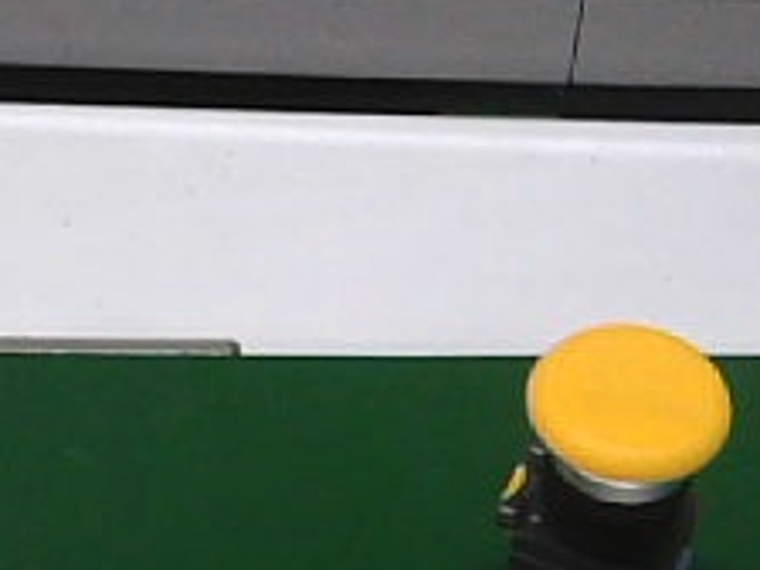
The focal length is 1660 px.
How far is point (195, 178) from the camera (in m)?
0.564
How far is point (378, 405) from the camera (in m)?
0.407
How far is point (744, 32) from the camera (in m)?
0.577
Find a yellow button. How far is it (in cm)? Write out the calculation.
Position in the image: (625, 405)
Opposite edges: (527, 403), (731, 403)
Apparent size = 731 - 527 = 204 px
Real size ~ 3.8 cm
Depth = focal length * real size / apparent size = 1660 * 3.8 / 204 = 30.9 cm
